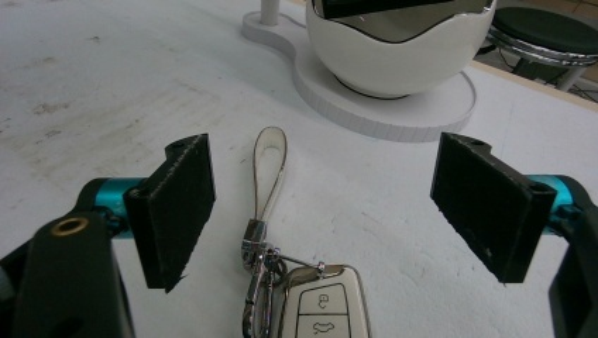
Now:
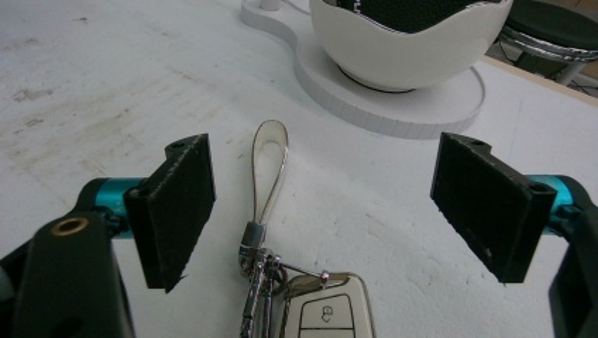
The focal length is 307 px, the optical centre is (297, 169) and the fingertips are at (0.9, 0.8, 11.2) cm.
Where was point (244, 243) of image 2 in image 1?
[246, 238]
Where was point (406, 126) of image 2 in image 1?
[400, 130]
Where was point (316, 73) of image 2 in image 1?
[314, 83]
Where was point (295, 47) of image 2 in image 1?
[293, 58]
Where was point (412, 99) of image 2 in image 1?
[405, 104]
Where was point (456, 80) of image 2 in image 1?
[447, 86]
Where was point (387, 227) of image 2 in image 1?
[381, 224]
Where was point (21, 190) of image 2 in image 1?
[42, 195]
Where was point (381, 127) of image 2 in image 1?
[376, 131]
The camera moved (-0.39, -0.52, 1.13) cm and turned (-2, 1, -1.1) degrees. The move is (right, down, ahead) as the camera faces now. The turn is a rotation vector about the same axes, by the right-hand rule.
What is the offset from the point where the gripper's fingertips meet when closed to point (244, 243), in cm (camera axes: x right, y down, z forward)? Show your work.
In image 1: (246, 238)
Lens distortion: small
Corrected for the turn = (246, 238) rotated by (2, -1, 1.1) degrees = (240, 226)
Parallax in y = 226 − 243 = -17 px
Pixels from centre = 226 − 169 = 57 px
Depth = (focal length × move down − pixels from centre × move ahead) ÷ parallax = (307 × (-0.52) − 57 × 1.13) ÷ (-17) = (-159.64 − 64.41) ÷ (-17) = -224.05 ÷ (-17) = 13.2 cm
Right of the camera = (x − centre x) × depth ÷ focal length = (244 − 297) × 13.2 ÷ 307 = -2.3 cm
Down from the camera = (y − centre y) × depth ÷ focal length = (243 − 169) × 13.2 ÷ 307 = 3.2 cm
Offset = (right, down, depth) − fingertips = (-2.3, 3.2, 13.2) − (0.9, 0.8, 11.2) = (-3.2, 2.4, 2.0) cm
If I closed now, would that point be between the fingertips? no
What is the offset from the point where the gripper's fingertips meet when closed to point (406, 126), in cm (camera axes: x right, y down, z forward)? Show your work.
In image 1: (400, 130)
Lens distortion: small
Corrected for the turn = (400, 130) rotated by (2, -1, 1.1) degrees = (395, 121)
Parallax in x = 395 − 406 = -11 px
Pixels from centre = 395 − 297 = 98 px
Depth = (focal length × move right − pixels from centre × move ahead) ÷ parallax = (307 × (-0.39) − 98 × 1.13) ÷ (-11) = (-119.73 − 110.74) ÷ (-11) = -230.47 ÷ (-11) = 21.0 cm
Right of the camera = (x − centre x) × depth ÷ focal length = (406 − 297) × 21.0 ÷ 307 = 7.5 cm
Down from the camera = (y − centre y) × depth ÷ focal length = (126 − 169) × 21.0 ÷ 307 = -2.9 cm
Offset = (right, down, depth) − fingertips = (7.5, -2.9, 21.0) − (0.9, 0.8, 11.2) = (6.6, -3.7, 9.8) cm
If I closed now, would that point be between the fingertips? no
